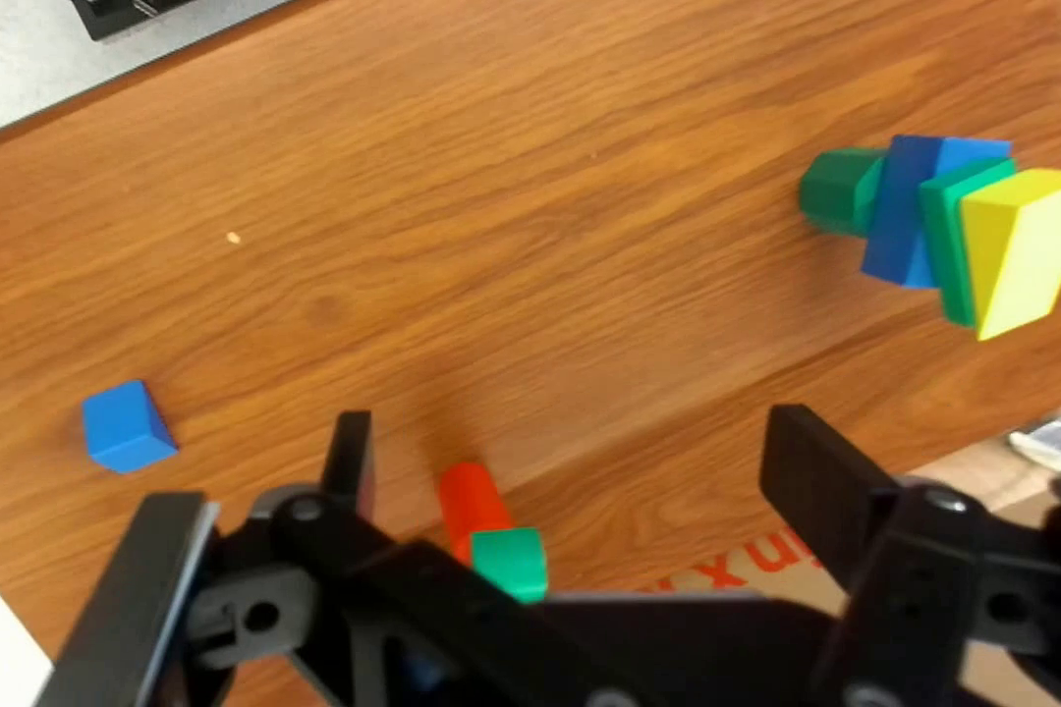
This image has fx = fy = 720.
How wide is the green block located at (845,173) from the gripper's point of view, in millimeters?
About 35 mm.
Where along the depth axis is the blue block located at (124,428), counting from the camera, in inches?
About 12.5 in.
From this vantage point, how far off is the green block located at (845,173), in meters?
About 0.321 m.
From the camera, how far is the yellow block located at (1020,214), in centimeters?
About 25.1 cm.
